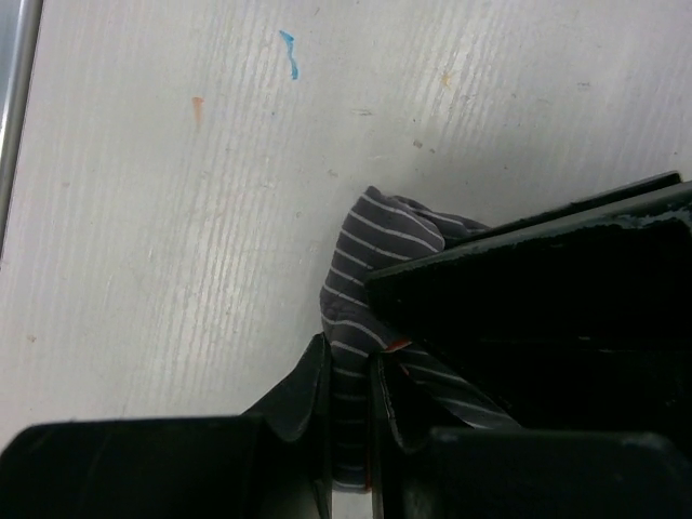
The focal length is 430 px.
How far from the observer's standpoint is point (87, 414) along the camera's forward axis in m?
0.161

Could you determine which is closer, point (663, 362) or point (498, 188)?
point (663, 362)

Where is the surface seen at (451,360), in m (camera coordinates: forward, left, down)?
(0.110, -0.025, 0.024)

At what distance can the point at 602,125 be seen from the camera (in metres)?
0.155

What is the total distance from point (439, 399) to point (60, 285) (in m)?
0.141

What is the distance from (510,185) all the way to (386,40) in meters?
0.068

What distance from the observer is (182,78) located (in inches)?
5.68

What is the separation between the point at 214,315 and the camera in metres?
0.157

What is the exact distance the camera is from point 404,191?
15.4 centimetres

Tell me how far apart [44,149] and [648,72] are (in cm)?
21.6

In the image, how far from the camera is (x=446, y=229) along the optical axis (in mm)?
146

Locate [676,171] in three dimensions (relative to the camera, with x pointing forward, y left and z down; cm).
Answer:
(15.9, -12.2, -3.6)

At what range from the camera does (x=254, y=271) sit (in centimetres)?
15.6

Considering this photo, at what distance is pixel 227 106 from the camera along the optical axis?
14.6cm

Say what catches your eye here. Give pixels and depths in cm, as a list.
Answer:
- grey-and-white striped cloth underwear [373,242]: 13.0 cm

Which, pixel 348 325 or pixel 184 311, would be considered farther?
pixel 184 311

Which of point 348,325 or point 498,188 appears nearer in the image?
point 348,325

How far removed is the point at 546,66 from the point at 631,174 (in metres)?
0.052
